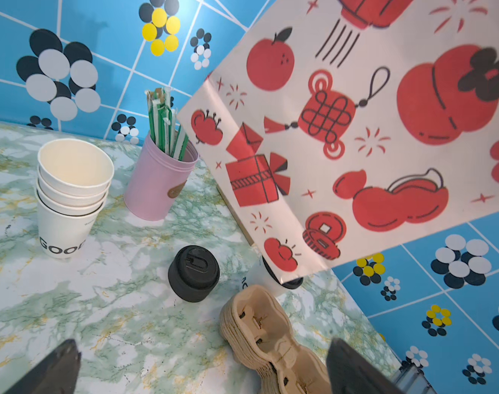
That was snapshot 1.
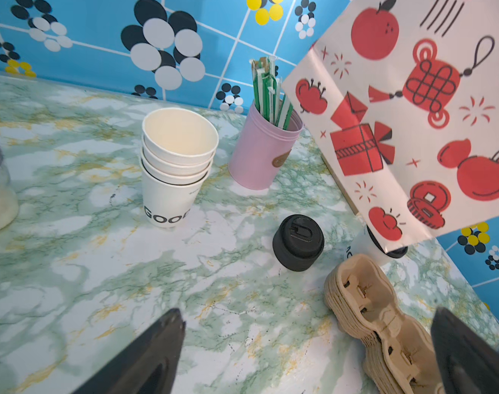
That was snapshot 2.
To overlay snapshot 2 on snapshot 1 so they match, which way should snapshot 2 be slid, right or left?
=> Left
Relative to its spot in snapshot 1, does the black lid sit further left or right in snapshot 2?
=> Right
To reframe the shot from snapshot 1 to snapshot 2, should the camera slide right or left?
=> Left
